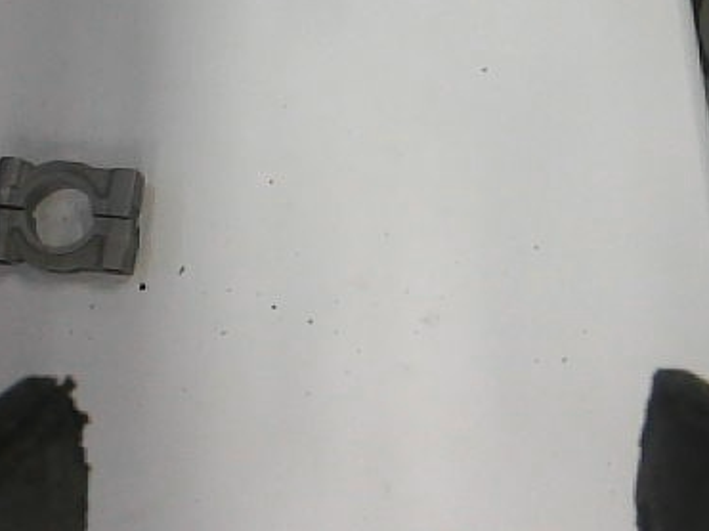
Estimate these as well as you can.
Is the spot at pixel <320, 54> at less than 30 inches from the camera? Yes
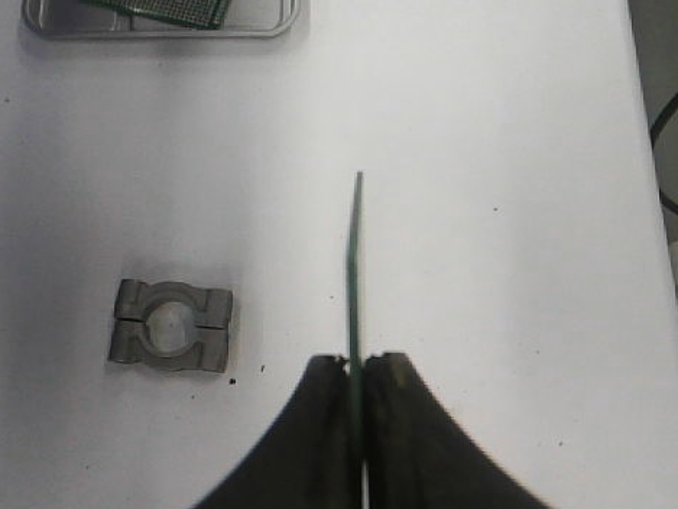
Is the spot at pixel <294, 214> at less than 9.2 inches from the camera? No
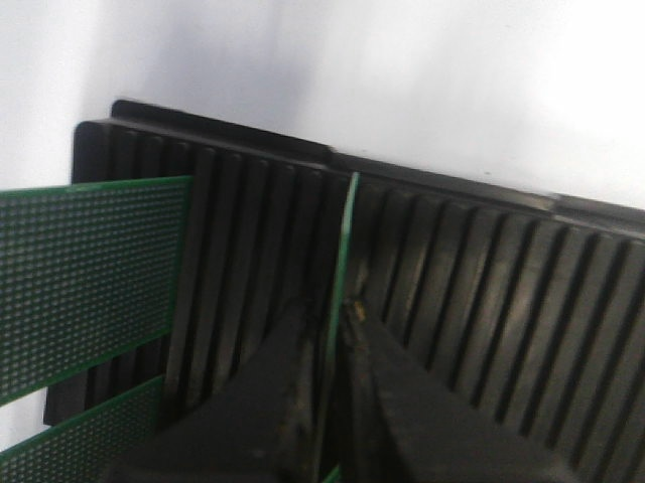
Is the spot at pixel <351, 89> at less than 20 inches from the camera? Yes
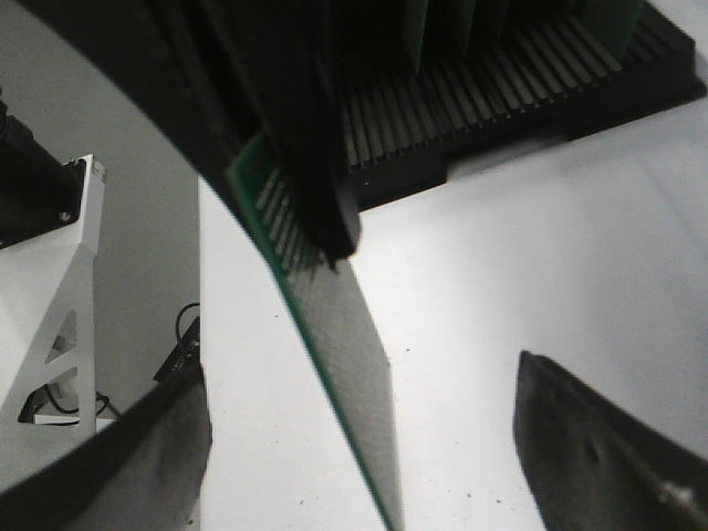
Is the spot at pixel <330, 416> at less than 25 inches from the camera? Yes
